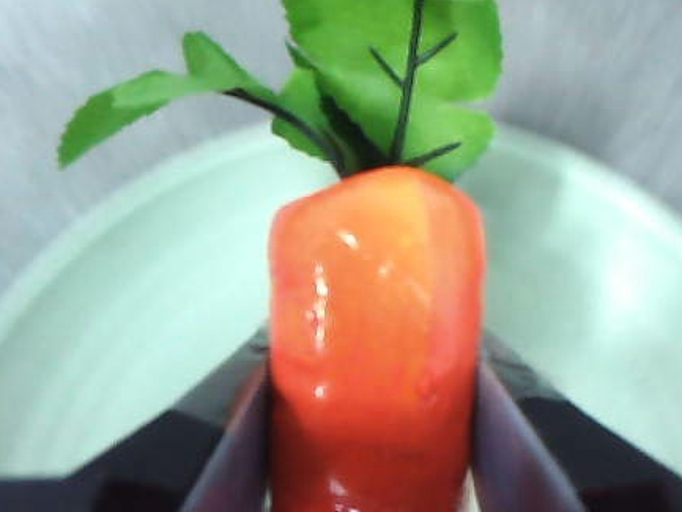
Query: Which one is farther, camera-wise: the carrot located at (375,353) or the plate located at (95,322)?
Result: The plate.
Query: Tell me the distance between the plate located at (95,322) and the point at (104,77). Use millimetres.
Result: Approximately 93 millimetres.
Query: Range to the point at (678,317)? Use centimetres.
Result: Approximately 17.5 centimetres.
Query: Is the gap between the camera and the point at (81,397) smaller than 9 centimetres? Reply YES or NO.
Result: NO.
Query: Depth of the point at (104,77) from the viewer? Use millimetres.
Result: Approximately 250 millimetres.
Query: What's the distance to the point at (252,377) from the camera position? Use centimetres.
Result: Approximately 11.0 centimetres.
